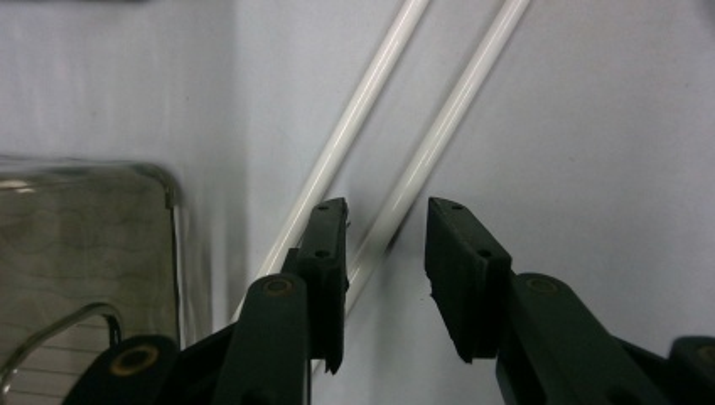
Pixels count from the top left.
Let me know the depth of the point at 408,179. Roughly is fine. Tell me briefly.
Approximately 113 millimetres.
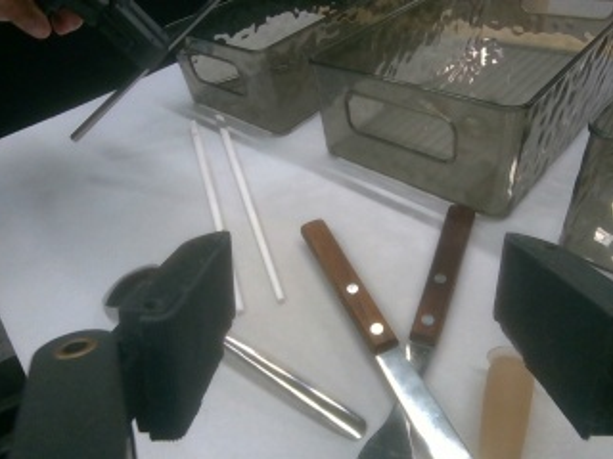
Let me know the depth of the point at 523,222. Roughly is fine. Tell me briefly.
Approximately 244 millimetres.
